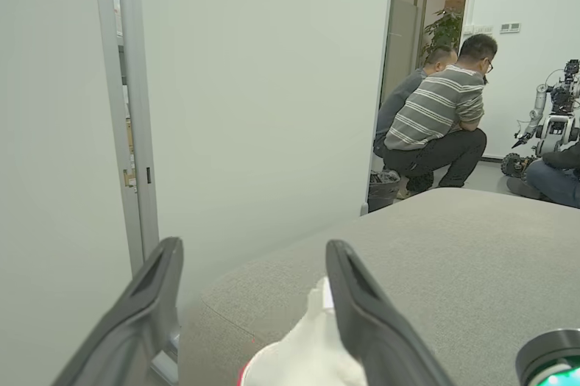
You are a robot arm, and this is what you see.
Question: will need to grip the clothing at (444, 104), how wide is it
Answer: Side to side, the width of the clothing at (444, 104) is about 28 centimetres.

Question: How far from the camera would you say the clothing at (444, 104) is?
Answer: Seen from the camera, the clothing at (444, 104) lies at a depth of 171 centimetres.

